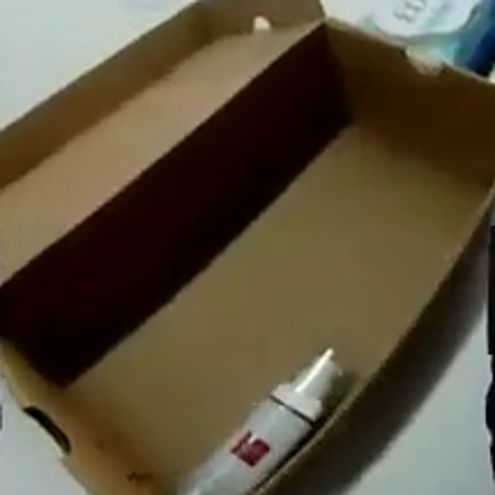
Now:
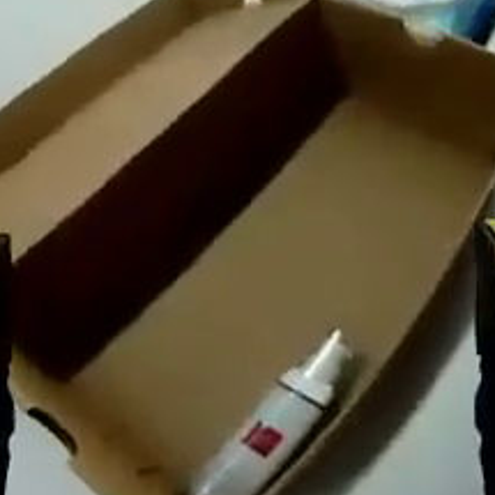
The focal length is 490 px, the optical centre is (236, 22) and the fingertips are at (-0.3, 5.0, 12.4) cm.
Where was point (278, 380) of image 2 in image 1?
[270, 394]
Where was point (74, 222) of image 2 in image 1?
[78, 235]
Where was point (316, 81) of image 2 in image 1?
[320, 108]
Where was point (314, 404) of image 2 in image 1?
[303, 418]
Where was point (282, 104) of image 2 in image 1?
[286, 129]
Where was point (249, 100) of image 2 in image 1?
[254, 124]
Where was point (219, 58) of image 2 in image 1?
[226, 83]
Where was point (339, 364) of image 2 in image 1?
[330, 381]
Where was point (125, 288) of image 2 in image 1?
[126, 301]
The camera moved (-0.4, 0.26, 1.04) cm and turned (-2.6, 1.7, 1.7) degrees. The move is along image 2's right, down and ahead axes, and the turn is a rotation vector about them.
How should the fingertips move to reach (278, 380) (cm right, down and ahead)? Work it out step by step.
Same point in image 1: (270, 394)
Lens distortion: too large to triangulate
Estimated depth ≈ 19.2 cm
Right of the camera ≈ 2.1 cm
Down from the camera ≈ 17.5 cm
From the fingertips = (right, down, depth) − fingertips = (2.1, 17.5, 19.2) − (-0.3, 5.0, 12.4) = (2.4, 12.5, 6.8) cm
Is that point where the fingertips would close? no
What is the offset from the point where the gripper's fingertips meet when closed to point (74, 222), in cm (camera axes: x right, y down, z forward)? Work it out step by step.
Same point in image 1: (78, 235)
Lens distortion: too large to triangulate
Estimated depth ≈ 21.5 cm
Right of the camera ≈ -7.9 cm
Down from the camera ≈ 9.7 cm
From the fingertips = (right, down, depth) − fingertips = (-7.9, 9.7, 21.5) − (-0.3, 5.0, 12.4) = (-7.6, 4.7, 9.1) cm
Is that point where the fingertips would close? no
